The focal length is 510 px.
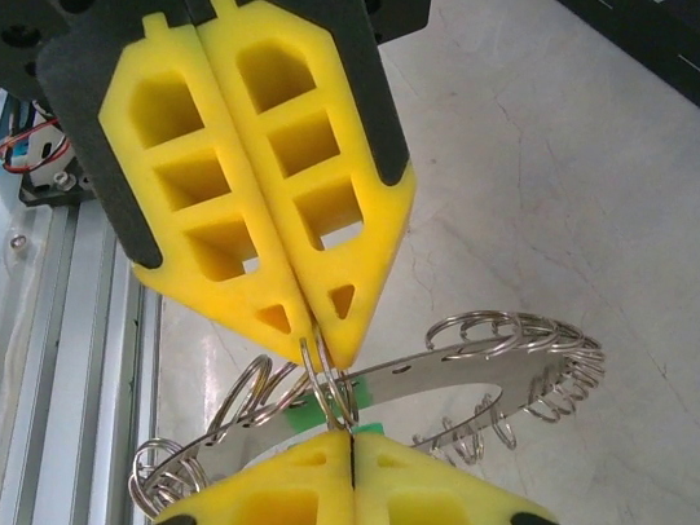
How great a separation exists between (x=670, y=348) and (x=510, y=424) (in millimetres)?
89

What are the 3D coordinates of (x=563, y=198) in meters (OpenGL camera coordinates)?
(0.125, 0.037, -0.298)

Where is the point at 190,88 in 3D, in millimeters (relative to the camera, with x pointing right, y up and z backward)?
(-25, 28, -81)

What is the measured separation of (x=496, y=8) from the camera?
15.28 inches

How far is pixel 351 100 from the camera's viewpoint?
0.271 ft

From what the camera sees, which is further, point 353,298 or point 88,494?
point 88,494

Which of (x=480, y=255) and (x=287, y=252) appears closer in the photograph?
(x=287, y=252)

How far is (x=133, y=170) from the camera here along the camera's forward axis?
0.083 metres

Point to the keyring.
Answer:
(479, 366)

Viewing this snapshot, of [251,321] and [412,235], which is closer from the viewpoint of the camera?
[251,321]

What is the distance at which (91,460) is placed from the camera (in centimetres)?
25.6

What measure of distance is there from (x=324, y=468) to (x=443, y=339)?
0.199 meters

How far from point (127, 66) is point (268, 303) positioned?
0.145ft

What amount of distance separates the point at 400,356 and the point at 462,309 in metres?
0.042

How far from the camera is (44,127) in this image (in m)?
0.367

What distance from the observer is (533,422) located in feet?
0.786

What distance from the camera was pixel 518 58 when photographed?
359 mm

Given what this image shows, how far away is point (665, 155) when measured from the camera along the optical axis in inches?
11.98
